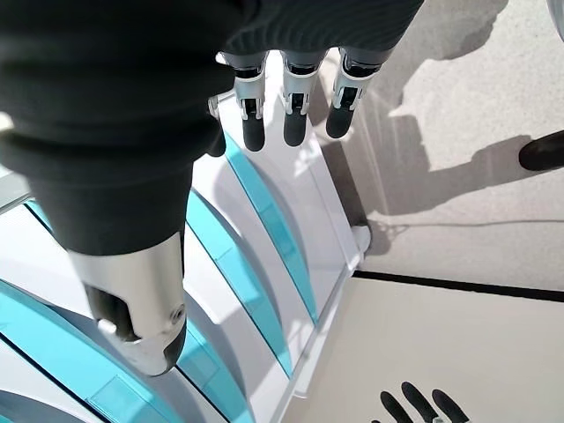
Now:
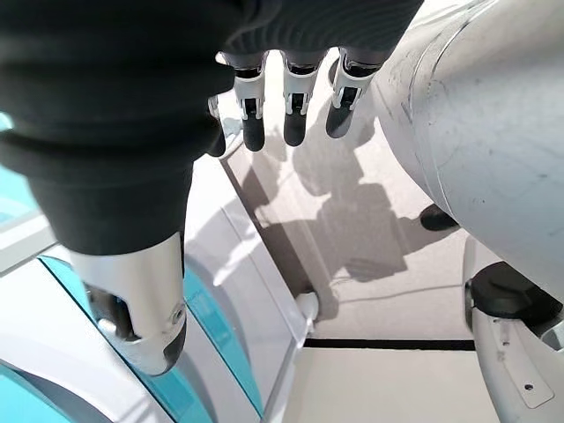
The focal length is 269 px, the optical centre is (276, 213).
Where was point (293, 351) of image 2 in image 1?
[343, 277]
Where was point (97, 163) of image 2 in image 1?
on the gripper
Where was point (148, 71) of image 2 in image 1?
on the gripper
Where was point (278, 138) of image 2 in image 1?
hidden
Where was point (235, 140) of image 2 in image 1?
hidden
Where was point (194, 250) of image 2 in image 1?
[264, 161]
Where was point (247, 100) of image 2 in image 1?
on the gripper
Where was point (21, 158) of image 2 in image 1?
on the gripper
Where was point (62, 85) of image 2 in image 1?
on the gripper
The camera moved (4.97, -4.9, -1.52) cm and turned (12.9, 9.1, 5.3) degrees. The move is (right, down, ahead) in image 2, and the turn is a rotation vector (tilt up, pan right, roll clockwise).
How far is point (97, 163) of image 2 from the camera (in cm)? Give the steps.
Same point in image 1: it moves with the camera, so can't triangulate
Estimated depth: about 4.9 cm
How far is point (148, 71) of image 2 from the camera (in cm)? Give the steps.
Same point in image 1: it moves with the camera, so can't triangulate
Estimated depth: about 4.6 cm
